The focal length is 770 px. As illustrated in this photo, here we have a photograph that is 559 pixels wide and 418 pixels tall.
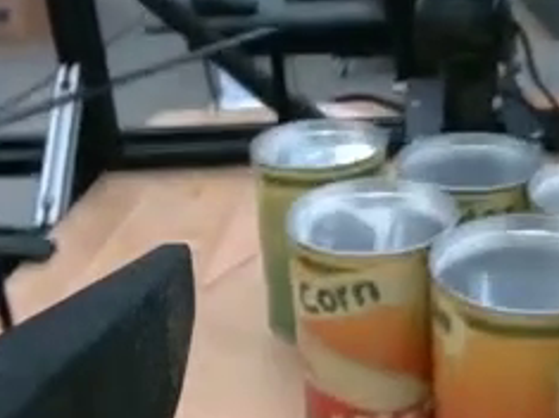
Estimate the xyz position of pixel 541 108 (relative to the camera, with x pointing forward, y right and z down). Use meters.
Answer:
(0.735, 0.261, -0.100)

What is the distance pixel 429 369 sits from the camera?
300 mm

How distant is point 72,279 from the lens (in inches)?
22.45

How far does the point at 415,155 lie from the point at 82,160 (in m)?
0.464

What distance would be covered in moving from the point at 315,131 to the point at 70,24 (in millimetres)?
396

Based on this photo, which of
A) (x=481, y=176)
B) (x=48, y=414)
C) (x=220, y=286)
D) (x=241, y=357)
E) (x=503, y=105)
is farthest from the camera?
(x=503, y=105)

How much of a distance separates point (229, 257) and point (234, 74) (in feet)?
0.700

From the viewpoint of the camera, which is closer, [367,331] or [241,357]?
[367,331]

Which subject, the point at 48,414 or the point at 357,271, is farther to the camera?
the point at 357,271

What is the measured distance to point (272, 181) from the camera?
0.366 meters

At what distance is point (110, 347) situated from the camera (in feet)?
0.262

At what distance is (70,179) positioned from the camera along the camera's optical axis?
27.32 inches

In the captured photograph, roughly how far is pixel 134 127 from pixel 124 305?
0.754 meters

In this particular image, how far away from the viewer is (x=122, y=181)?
73.2cm

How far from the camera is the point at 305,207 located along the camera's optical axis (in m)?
0.317

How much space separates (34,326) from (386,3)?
101.7 cm

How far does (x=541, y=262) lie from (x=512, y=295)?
2.1cm

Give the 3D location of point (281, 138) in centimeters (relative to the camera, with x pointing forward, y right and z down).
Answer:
(39.7, 0.2, -3.7)

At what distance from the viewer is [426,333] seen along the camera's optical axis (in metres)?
0.292

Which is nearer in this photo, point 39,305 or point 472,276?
point 472,276

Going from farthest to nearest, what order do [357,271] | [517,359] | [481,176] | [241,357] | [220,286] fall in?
[220,286] → [241,357] → [481,176] → [357,271] → [517,359]

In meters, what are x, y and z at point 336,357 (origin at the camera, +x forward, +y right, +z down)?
(0.303, 0.023, 0.057)

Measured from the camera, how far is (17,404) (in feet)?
0.215
